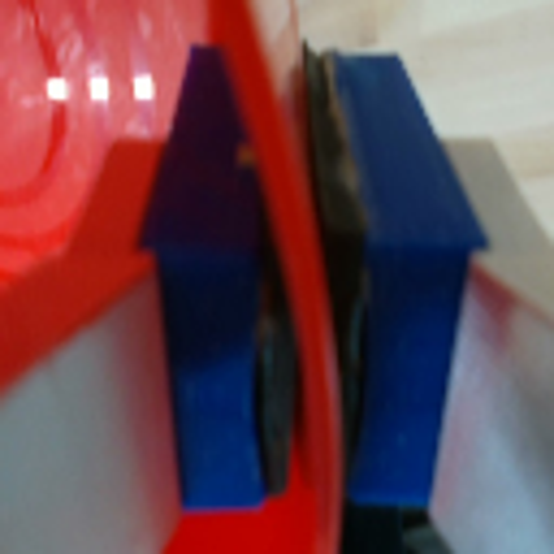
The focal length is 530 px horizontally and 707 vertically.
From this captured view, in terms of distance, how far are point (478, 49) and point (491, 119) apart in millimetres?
46

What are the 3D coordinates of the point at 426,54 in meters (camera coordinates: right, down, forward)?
(0.111, -0.124, 0.403)

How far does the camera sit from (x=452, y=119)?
0.43m

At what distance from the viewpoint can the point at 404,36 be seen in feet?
1.30

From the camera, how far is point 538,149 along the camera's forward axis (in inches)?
17.16

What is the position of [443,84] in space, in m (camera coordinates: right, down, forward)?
(0.127, -0.110, 0.413)

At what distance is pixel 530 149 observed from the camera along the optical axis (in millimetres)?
436

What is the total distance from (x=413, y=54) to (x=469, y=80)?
47 mm

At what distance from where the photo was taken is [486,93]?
41.5cm

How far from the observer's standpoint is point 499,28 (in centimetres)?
39.2

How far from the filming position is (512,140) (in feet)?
1.42

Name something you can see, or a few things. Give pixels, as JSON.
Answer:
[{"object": "dish", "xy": [300, 305]}]

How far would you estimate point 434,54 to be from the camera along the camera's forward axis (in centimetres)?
40.2
